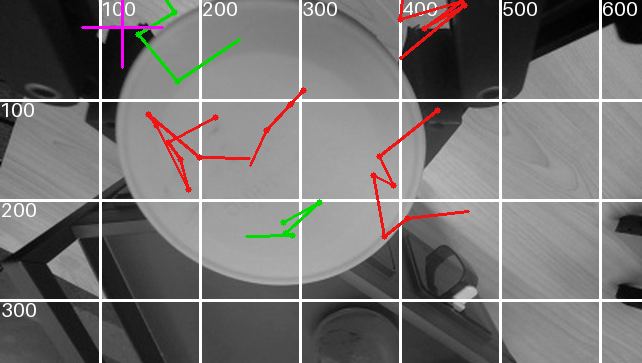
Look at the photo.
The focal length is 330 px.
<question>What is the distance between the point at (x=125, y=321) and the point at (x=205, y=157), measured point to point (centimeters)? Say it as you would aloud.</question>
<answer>twenty-three centimetres</answer>
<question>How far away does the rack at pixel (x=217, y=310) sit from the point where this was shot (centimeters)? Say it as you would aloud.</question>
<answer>twenty-five centimetres</answer>
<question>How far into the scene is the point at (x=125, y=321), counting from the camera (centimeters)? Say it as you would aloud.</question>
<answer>twenty-four centimetres</answer>
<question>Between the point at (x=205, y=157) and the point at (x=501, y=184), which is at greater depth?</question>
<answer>the point at (x=501, y=184)</answer>
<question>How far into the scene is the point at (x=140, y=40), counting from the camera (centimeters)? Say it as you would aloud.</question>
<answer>eight centimetres</answer>
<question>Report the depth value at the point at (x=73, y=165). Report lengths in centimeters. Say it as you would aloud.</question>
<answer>thirty-four centimetres</answer>
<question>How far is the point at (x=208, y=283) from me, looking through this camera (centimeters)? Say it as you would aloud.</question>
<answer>twenty-four centimetres</answer>
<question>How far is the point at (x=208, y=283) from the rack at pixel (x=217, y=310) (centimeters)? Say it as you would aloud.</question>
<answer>three centimetres</answer>
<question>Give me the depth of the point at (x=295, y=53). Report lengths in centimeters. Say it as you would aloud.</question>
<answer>six centimetres</answer>
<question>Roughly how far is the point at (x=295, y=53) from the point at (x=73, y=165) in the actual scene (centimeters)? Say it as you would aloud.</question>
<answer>thirty-eight centimetres</answer>
